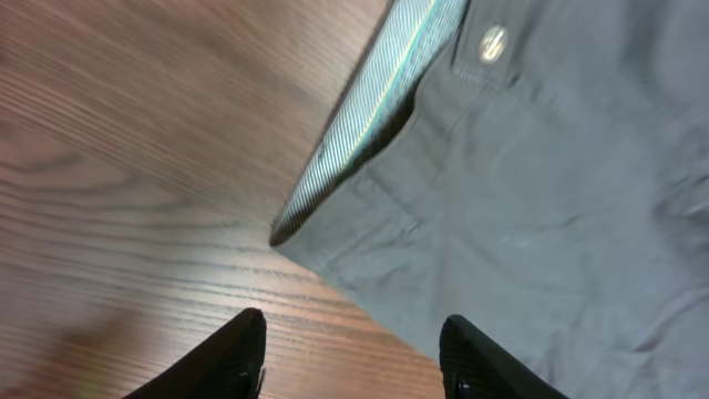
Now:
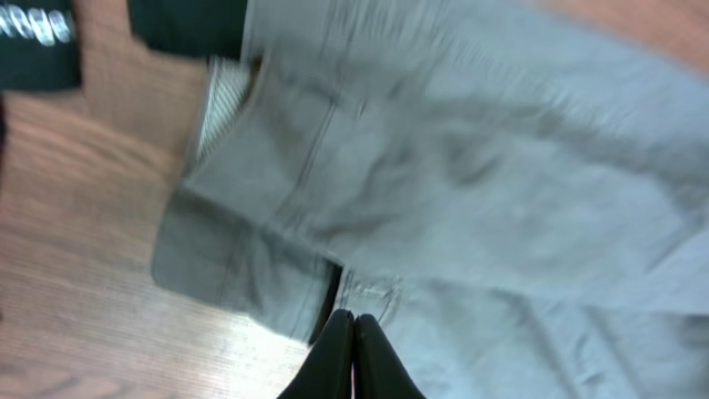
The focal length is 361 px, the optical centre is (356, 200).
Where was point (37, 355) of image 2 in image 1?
[44, 118]
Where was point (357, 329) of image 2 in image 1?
on the gripper
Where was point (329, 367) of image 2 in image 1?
on the gripper
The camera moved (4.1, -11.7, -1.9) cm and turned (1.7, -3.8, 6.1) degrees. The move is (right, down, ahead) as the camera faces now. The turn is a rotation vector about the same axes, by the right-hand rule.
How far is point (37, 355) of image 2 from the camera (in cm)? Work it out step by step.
In image 1: (44, 118)
Lens distortion: small
Corrected for the turn = (44, 118) rotated by (-1.7, 3.8, -6.1) degrees = (79, 164)
Parallax in y = 164 - 355 = -191 px
Pixels from centre = 164 - 200 = -36 px
Depth = (focal length * move down - pixels from centre * move ahead) / parallax = (361 * (-11.7) - (-36) * (-1.9)) / (-191) = (-4223.7 - 68.4) / (-191) = -4292.1 / (-191) = 22.5 cm
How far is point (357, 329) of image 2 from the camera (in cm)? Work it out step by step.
In image 1: it moves with the camera, so can't triangulate
Estimated depth ≈ 8.3 cm
